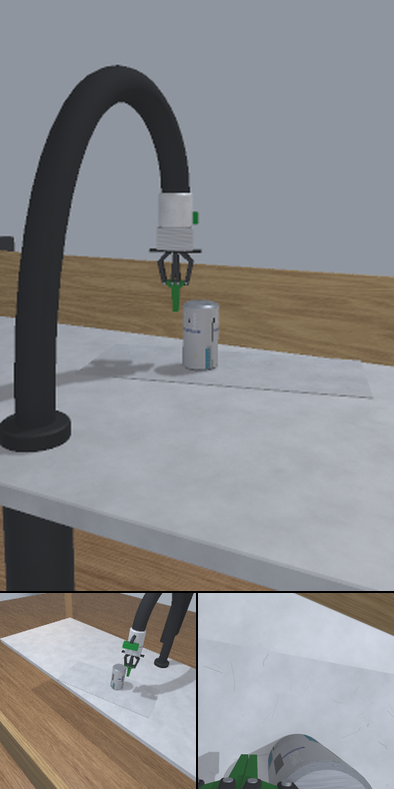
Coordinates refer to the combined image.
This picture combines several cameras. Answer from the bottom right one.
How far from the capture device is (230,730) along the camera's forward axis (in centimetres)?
25.0

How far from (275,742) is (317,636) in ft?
0.425

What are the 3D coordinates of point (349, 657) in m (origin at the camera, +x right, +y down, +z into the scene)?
(0.061, -0.038, 0.275)

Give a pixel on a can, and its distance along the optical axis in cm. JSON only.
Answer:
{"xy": [311, 765], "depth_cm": 14.1}

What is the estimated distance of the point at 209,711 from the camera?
0.248 meters

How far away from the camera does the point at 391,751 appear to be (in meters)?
0.275

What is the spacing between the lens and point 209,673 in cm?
24.9

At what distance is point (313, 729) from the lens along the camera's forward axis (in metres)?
0.264

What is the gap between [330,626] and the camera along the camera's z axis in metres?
0.273

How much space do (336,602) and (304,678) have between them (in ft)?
2.463

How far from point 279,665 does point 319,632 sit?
0.060 m

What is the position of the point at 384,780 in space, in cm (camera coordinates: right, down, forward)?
(9.8, 10.0, 27.3)

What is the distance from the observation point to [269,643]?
0.262 meters

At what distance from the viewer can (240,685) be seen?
25.4cm
